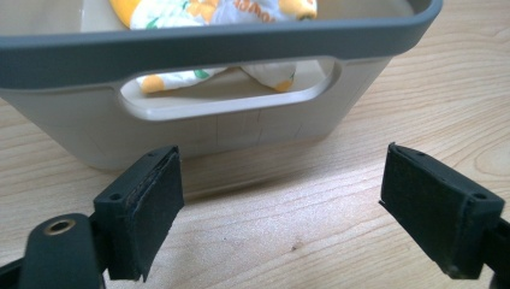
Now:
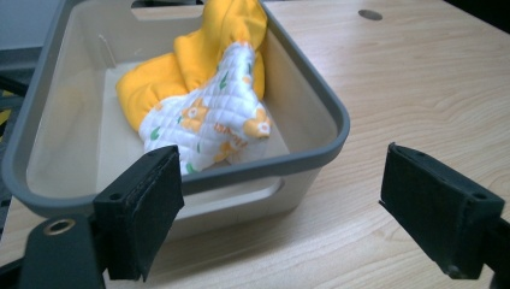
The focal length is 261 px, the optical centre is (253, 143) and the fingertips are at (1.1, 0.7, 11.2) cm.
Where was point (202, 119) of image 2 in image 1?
[216, 3]
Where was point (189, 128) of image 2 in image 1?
[198, 15]
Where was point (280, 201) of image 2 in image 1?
[318, 117]
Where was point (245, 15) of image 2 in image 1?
out of view
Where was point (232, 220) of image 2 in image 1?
[252, 138]
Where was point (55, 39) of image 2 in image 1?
out of view
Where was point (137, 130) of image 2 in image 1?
[128, 23]
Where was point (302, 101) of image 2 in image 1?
out of view
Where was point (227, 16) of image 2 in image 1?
out of view
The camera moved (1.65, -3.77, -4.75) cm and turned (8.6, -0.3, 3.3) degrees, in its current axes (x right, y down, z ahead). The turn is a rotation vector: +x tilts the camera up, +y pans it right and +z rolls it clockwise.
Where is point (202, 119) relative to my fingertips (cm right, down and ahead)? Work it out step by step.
Same point in image 1: (216, 3)
Lens distortion: small
Corrected for the turn = (216, 3) rotated by (-8.6, 0.3, -3.3) degrees = (213, 52)
Shift in y = 52 − 119 = -67 px
Pixels from centre = 52 − 143 = -91 px
Depth = (focal length × move down − pixels from centre × move ahead) / shift = (261 × (-3.77) − (-91) × (-4.75)) / (-67) = (-983.97 − 432.25) / (-67) = -1416.22 / (-67) = 21.1 cm
Right of the camera = (x − centre x) × depth / focal length = (202 − 253) × 21.1 / 261 = -4.1 cm
Down from the camera = (y − centre y) × depth / focal length = (119 − 143) × 21.1 / 261 = -1.9 cm
Offset = (right, down, depth) − fingertips = (-4.1, -1.9, 21.1) − (1.1, 0.7, 11.2) = (-5.2, -2.6, 9.9) cm
Between the fingers? no
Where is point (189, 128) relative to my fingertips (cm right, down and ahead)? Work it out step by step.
Same point in image 1: (198, 15)
Lens distortion: small
Corrected for the turn = (198, 15) rotated by (-8.6, 0.3, -3.3) degrees = (197, 64)
Shift in y = 64 − 128 = -64 px
Pixels from centre = 64 − 143 = -79 px
Depth = (focal length × move down − pixels from centre × move ahead) / shift = (261 × (-3.77) − (-79) × (-4.75)) / (-64) = (-983.97 − 375.25) / (-64) = -1359.22 / (-64) = 21.2 cm
Right of the camera = (x − centre x) × depth / focal length = (189 − 253) × 21.2 / 261 = -5.2 cm
Down from the camera = (y − centre y) × depth / focal length = (128 − 143) × 21.2 / 261 = -1.2 cm
Offset = (right, down, depth) − fingertips = (-5.2, -1.2, 21.2) − (1.1, 0.7, 11.2) = (-6.3, -1.9, 10.0) cm
Between the fingers? no
